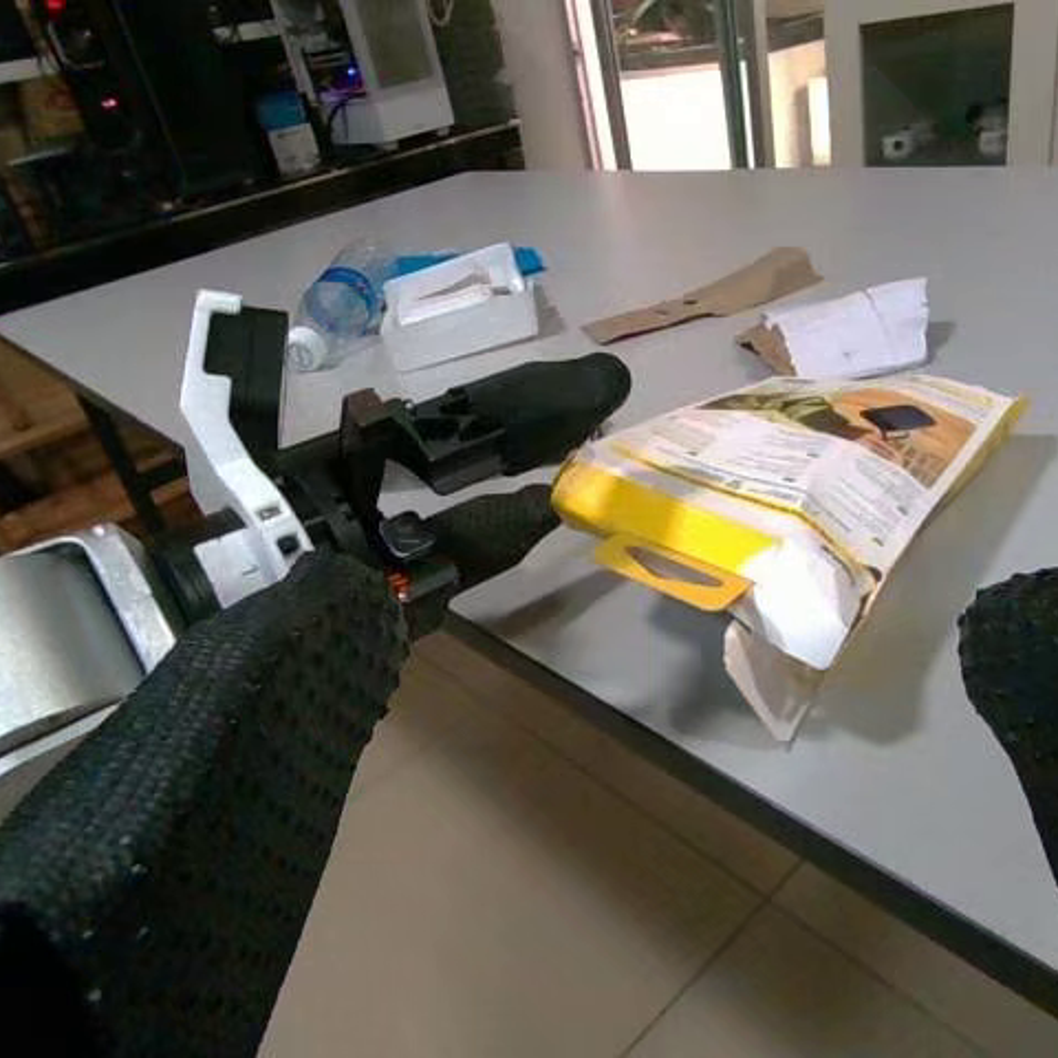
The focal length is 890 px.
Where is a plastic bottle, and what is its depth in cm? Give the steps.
Pixel: (338, 309)
Edges: (314, 284), (369, 334)
Span in the image = √((369 − 314)² + (334 − 284)²) = 74 px
Actual span ≈ 5.5 cm
Depth = focal length × actual span / span in the image = 890 × 5.5 / 74 = 66.1 cm
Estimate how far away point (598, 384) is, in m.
0.267
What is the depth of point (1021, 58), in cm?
111.7
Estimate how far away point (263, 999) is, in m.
0.073
